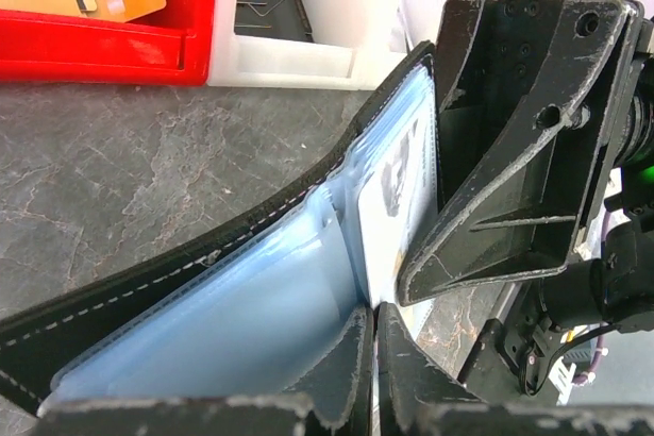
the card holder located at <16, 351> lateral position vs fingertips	left 69 mm
